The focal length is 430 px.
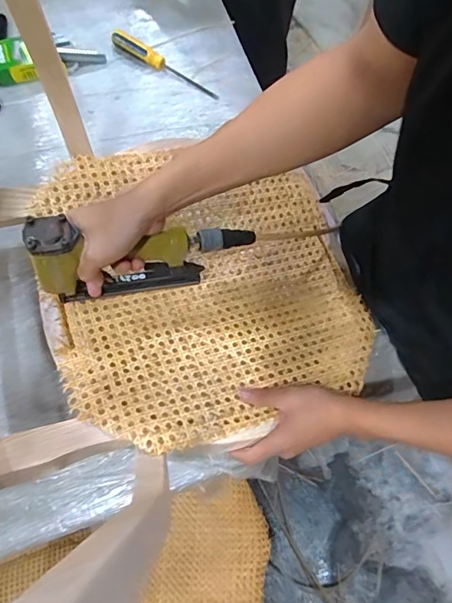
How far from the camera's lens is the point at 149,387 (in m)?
0.519

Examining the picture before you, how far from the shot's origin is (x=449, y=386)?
1.659 ft

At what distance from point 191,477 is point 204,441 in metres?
0.110

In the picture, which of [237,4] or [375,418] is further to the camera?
[237,4]

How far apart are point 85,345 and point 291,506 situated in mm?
946

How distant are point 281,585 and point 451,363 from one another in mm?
998

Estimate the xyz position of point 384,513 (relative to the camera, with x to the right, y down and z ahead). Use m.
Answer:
(0.462, 0.621, 1.264)

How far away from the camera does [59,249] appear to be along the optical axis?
43.3 centimetres

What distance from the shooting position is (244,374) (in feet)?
1.822

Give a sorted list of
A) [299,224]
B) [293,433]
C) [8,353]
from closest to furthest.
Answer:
1. [293,433]
2. [8,353]
3. [299,224]

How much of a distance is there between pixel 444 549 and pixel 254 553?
0.699 meters

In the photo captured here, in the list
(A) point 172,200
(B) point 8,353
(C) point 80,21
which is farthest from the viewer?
(C) point 80,21

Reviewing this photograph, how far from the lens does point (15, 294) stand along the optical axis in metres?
0.649

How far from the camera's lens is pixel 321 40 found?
2.094 metres

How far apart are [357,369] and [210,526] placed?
0.519 m

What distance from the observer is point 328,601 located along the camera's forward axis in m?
1.180

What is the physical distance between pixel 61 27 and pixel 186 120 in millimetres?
322

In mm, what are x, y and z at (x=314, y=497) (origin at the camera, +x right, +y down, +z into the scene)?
(256, 566, 1252)

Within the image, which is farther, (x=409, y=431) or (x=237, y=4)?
(x=237, y=4)

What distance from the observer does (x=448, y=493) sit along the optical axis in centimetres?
129.1

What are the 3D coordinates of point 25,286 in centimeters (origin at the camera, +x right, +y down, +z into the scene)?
(-30.2, -2.3, 65.3)

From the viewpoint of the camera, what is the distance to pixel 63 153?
0.757 meters

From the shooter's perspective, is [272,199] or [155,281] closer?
[155,281]
